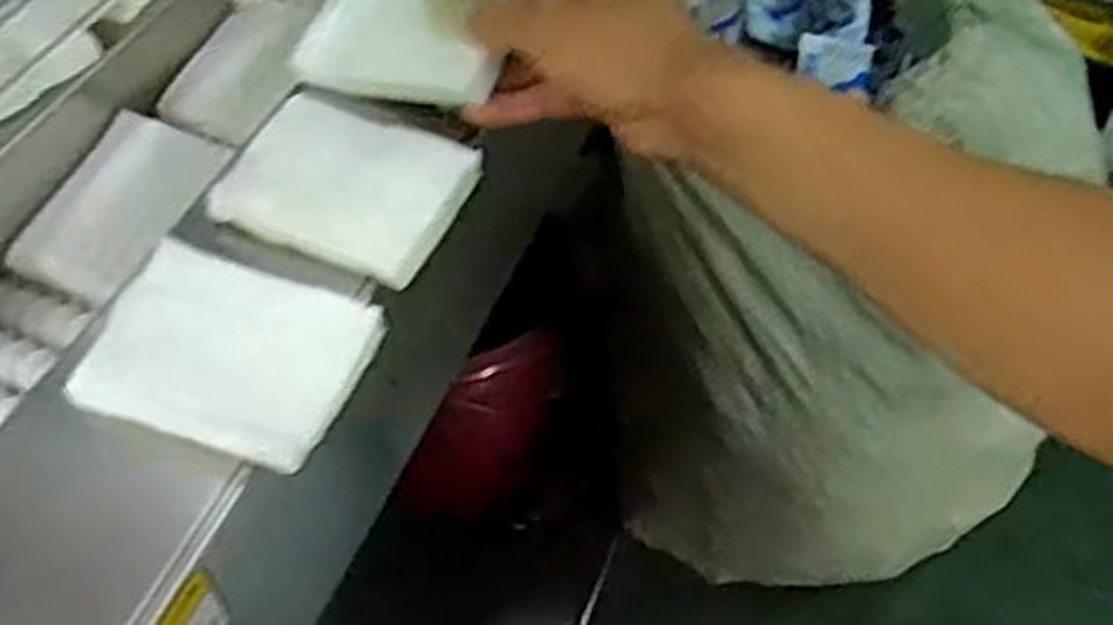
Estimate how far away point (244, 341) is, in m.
0.41
